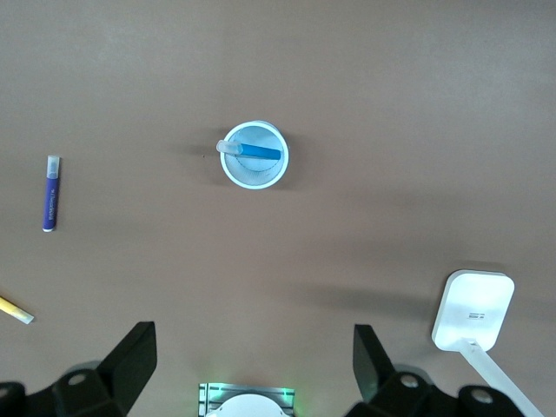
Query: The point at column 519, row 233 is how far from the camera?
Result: 58.5 centimeters
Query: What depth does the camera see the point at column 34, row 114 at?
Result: 51.9 centimeters
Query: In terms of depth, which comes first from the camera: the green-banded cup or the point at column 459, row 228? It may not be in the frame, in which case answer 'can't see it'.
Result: can't see it
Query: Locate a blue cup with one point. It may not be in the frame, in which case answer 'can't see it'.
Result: column 280, row 166
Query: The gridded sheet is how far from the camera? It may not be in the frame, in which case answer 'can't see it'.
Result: can't see it
